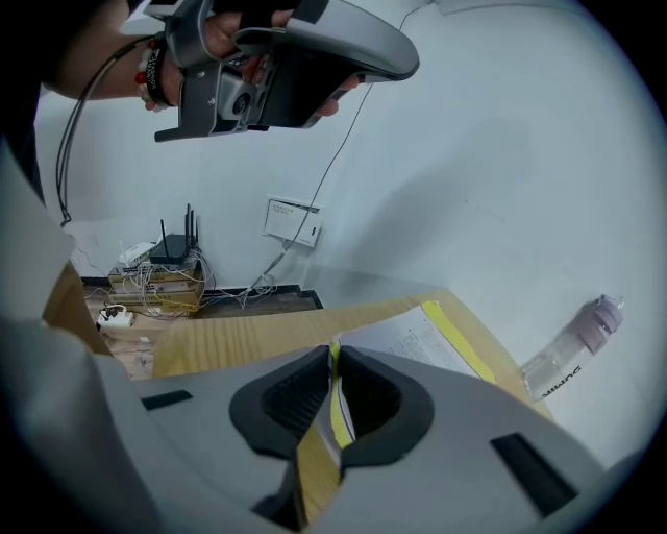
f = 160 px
### Tell me how much more distant the spot at <336, 234> is than the spot at <398, 135>.
About 15.9 inches.

### Depth of the spot at <355, 302> from the viewer?
About 32.1 inches.

### How far from the camera would you say the spot at <289, 260> is?
About 39.1 inches.

### Judge whether the spot at <250, 277> lies more than 72 inches away from the camera.
No.

### What is the true 3D distance from the spot at <289, 260> to the spot at <249, 343>?
About 35.4 inches.

### For this image, determine the depth of the spot at <249, 343>.
About 5.0 inches.

### how far between the spot at <355, 302> and the spot at <336, 234>
About 17.0 inches.

### Camera-to-spot at <306, 301> range?
About 45.8 inches.

